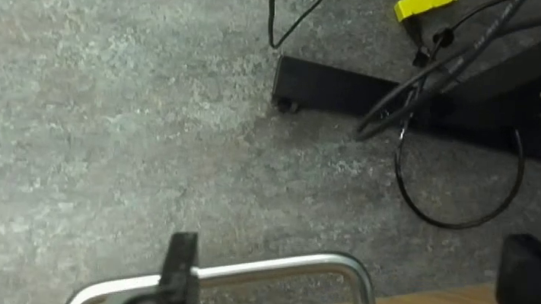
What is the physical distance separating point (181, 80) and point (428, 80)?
42.9 cm

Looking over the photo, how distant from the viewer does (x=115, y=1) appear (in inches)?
37.78

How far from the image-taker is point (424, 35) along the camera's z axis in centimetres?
101.6

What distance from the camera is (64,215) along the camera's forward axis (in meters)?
0.89

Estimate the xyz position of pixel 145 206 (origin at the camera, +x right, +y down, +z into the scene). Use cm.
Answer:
(-20.7, 9.0, 91.1)

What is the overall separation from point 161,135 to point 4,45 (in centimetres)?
30.2

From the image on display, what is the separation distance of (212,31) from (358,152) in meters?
0.33

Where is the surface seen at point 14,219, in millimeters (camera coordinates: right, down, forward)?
(-414, 109, 875)

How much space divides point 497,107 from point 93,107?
0.65 metres

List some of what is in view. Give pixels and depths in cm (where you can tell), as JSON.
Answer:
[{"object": "black floor stand", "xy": [334, 87], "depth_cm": 93.9}, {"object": "metal handle", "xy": [273, 270]}]

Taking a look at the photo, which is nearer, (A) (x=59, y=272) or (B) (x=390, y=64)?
(A) (x=59, y=272)

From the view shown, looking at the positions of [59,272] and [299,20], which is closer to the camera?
[59,272]

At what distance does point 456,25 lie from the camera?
1017 millimetres

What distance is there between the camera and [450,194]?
3.187 feet

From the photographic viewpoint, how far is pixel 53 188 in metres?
0.89

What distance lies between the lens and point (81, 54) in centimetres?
93.7

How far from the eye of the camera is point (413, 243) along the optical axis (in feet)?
3.14
